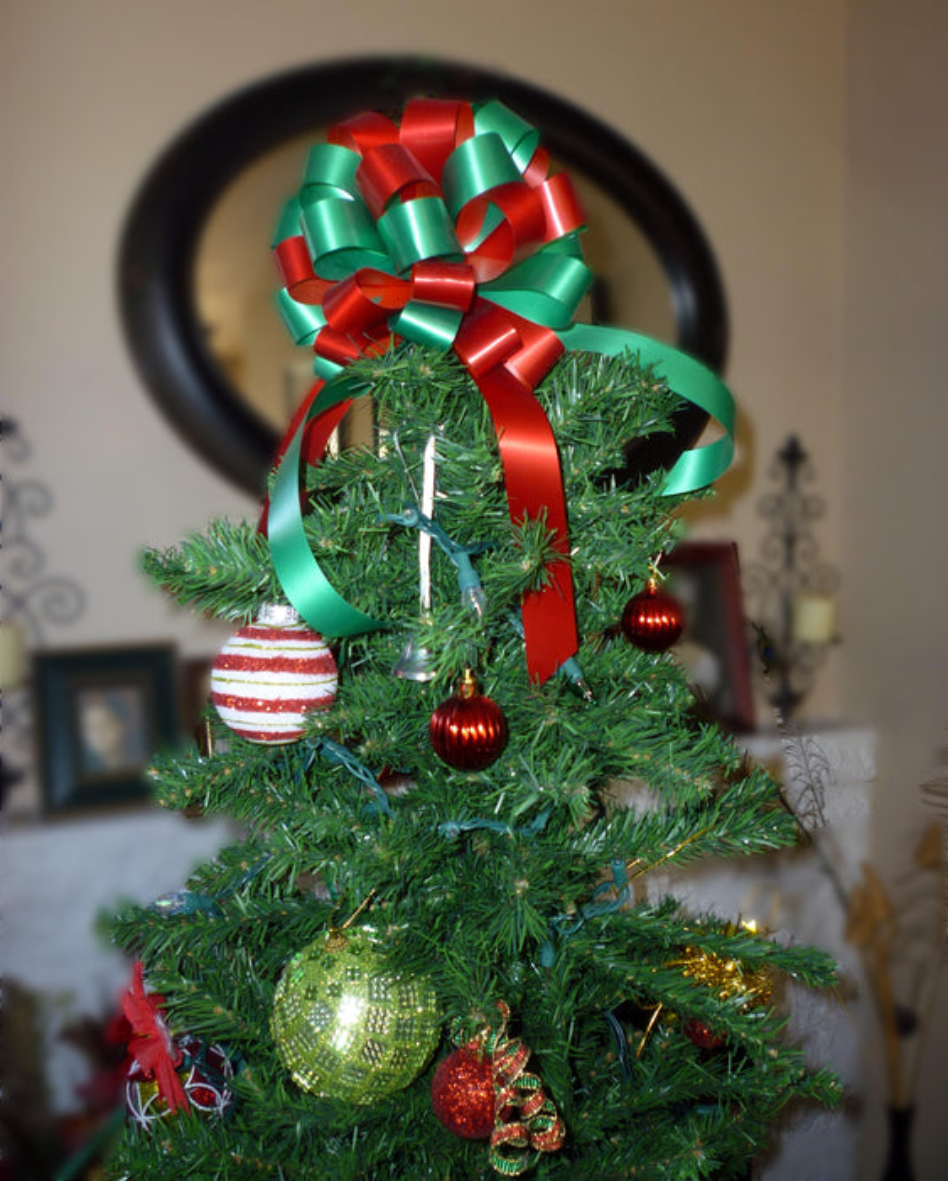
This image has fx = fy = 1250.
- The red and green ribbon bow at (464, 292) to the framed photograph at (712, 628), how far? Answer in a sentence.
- The framed photograph at (712, 628) lies at a distance from the red and green ribbon bow at (464, 292) of about 1.104 m.
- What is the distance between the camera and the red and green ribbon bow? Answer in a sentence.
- The red and green ribbon bow appears at a camera distance of 0.725 m.
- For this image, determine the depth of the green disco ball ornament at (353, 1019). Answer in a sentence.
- The estimated depth of the green disco ball ornament at (353, 1019) from the camera is 0.703 m.
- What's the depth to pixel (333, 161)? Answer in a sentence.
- The camera is separated from pixel (333, 161) by 0.764 m.
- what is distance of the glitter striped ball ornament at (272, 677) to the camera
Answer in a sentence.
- Measured from the camera, the glitter striped ball ornament at (272, 677) is 0.718 m away.
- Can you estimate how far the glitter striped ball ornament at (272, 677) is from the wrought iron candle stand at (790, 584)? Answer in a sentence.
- In the real scene, the wrought iron candle stand at (790, 584) and the glitter striped ball ornament at (272, 677) are separated by 1.336 m, point to point.
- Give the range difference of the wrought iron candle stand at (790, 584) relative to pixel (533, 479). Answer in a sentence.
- The wrought iron candle stand at (790, 584) is more remote from the camera than pixel (533, 479) by 1.208 m.
